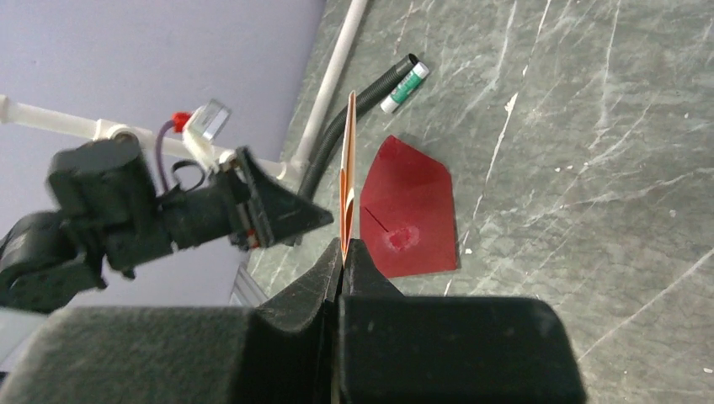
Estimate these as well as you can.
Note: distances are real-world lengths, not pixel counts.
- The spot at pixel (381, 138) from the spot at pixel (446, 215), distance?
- 17.5 centimetres
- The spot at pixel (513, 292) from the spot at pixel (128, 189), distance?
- 35.9 centimetres
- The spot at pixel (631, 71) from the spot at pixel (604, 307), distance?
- 20.1 centimetres
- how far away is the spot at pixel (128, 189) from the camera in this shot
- 30.3 centimetres
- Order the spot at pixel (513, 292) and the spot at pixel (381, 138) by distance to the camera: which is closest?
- the spot at pixel (513, 292)
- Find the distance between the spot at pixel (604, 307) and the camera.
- 29.3 centimetres
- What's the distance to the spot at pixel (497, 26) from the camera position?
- 42.2 centimetres
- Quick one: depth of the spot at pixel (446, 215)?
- 42.5 centimetres
